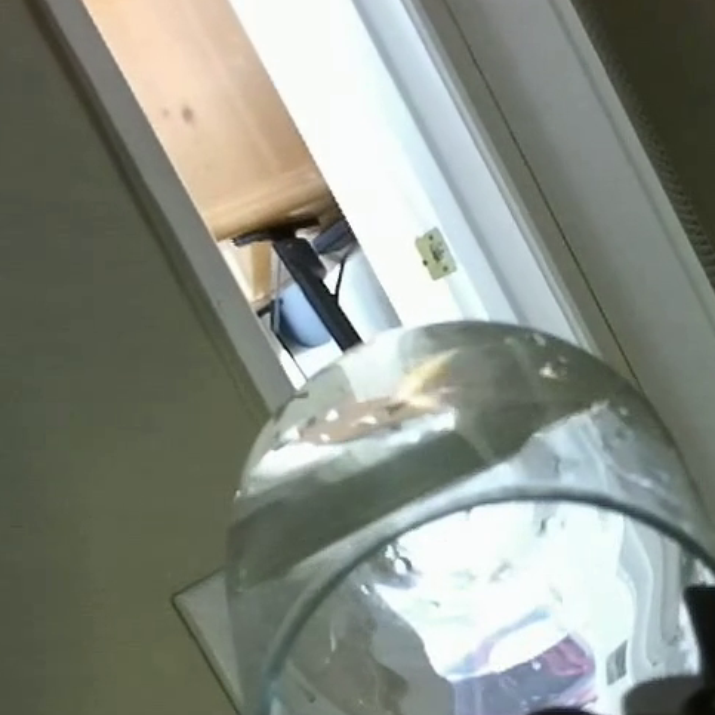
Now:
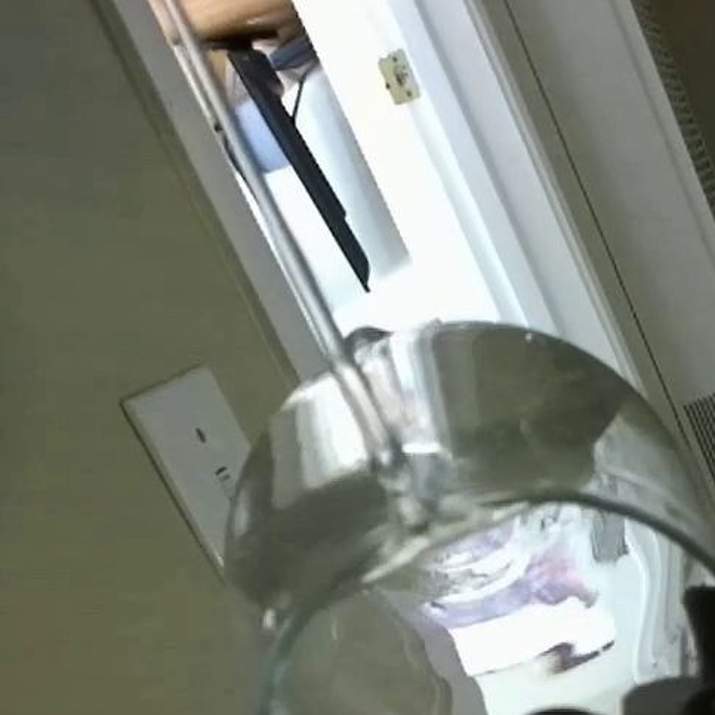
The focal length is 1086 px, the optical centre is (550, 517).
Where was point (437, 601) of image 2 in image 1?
out of view
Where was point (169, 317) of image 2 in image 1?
[217, 507]
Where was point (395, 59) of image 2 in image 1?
[431, 238]
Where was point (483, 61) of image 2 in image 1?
[515, 231]
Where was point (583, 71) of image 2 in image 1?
[612, 234]
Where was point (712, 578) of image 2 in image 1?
on the gripper
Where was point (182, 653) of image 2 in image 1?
out of view
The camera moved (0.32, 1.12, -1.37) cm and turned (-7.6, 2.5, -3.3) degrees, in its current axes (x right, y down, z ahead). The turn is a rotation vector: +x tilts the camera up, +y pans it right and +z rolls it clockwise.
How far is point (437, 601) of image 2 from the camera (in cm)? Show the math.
Same point in image 1: out of view, so can't triangulate
Estimated depth ~ 21.6 cm
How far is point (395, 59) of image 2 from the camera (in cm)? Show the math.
Same point in image 1: (431, 238)
Lens distortion: small
Without the rotation = (431, 238) rotated by (7.6, -2.5, 3.3) degrees = (398, 68)
Shift in y = 68 - 59 = 9 px, too small to triangulate
Estimated depth ~ 115.6 cm
